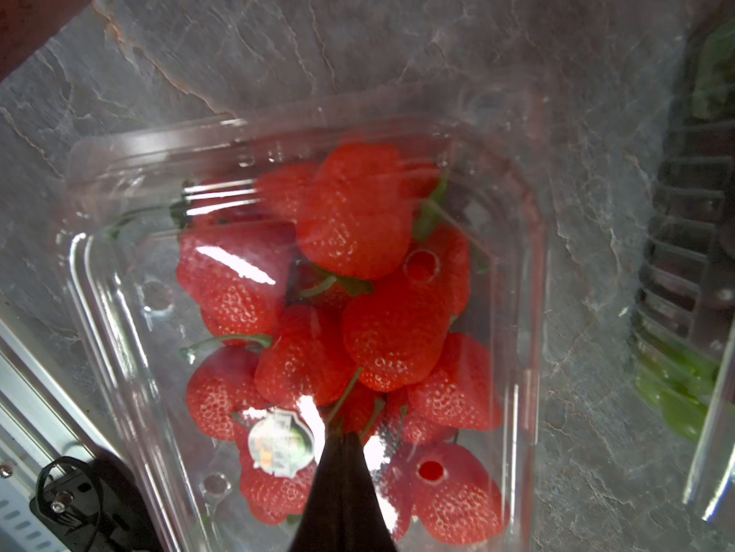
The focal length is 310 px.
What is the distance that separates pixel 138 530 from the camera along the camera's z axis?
0.211 meters

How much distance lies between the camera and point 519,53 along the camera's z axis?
0.144 metres

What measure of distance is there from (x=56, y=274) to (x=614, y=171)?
303 millimetres

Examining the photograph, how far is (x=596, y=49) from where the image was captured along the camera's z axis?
0.145m

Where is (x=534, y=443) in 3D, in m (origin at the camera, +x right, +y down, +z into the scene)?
(0.105, 0.099, 0.206)

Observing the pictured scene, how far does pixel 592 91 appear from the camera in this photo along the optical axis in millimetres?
150

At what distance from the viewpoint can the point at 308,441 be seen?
0.313 ft

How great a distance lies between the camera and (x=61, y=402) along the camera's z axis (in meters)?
0.191

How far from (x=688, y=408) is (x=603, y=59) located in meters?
0.147

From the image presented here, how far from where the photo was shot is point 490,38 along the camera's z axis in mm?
142

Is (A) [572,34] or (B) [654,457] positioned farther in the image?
(B) [654,457]

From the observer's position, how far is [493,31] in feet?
0.463

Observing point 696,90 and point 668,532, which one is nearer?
point 696,90

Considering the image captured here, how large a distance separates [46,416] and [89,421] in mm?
30

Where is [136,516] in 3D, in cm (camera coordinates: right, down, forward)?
(-16.5, 16.0, 20.7)

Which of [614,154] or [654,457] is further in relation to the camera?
[654,457]

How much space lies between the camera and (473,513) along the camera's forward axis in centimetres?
13.7

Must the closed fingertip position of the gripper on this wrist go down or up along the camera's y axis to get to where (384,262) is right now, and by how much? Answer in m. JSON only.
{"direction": "up", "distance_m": 0.054}

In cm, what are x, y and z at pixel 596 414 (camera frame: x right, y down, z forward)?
(13.8, 7.9, 20.1)

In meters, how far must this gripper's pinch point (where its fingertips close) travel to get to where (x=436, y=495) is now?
0.071

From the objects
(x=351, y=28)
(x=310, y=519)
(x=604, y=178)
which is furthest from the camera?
(x=604, y=178)

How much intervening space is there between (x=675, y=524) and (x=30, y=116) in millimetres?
452

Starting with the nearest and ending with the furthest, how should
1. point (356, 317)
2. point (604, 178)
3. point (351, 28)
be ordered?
point (356, 317)
point (351, 28)
point (604, 178)

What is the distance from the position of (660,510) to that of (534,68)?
0.274m

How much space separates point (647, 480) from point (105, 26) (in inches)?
15.35

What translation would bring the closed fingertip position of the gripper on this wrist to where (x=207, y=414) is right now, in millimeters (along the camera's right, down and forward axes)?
(-60, 6, 32)

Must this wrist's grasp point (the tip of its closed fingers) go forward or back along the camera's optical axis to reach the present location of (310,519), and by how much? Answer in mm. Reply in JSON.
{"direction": "back", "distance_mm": 32}
